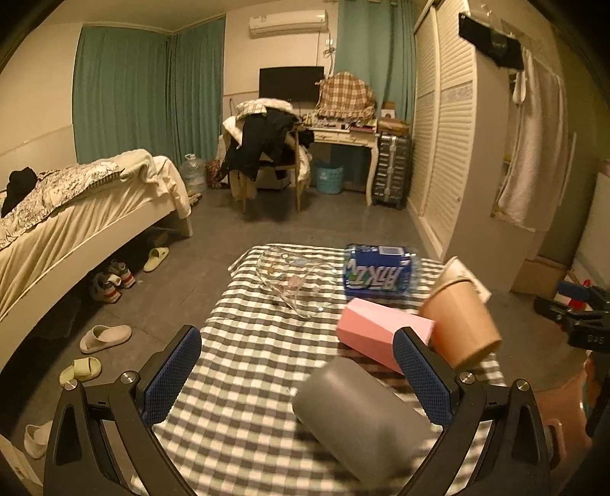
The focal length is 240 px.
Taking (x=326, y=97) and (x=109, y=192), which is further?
(x=326, y=97)

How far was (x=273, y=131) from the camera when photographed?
130.6 centimetres

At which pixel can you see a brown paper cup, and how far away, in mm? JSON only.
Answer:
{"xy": [461, 320], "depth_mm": 190}

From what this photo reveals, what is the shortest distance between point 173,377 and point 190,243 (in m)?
1.57

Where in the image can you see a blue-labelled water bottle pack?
(377, 270)

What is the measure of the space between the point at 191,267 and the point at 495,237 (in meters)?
1.72

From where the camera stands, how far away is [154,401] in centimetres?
6.0

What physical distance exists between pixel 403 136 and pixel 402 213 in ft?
2.47

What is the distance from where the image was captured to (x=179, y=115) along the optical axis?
258.3 centimetres

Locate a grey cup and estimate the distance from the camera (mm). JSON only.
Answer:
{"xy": [363, 415], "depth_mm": 131}

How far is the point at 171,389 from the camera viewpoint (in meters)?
0.07

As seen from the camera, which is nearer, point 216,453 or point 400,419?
point 400,419

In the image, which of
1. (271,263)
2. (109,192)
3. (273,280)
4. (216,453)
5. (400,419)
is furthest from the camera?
(109,192)

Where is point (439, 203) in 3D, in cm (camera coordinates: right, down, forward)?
(96.4, -39.2, 134.6)

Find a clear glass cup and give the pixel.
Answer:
[294, 279]

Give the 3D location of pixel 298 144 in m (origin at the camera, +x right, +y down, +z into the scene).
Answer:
(0.017, -0.914, 1.678)

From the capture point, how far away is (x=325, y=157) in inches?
94.05

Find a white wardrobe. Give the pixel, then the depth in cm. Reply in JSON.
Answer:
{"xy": [450, 145], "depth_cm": 114.0}

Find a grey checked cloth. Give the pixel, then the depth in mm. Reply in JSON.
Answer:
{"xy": [244, 366], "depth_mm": 231}

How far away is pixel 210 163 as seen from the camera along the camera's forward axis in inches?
97.28

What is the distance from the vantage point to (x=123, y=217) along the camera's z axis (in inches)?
37.02

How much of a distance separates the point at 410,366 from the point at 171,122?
3742 mm

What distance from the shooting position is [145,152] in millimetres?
1038
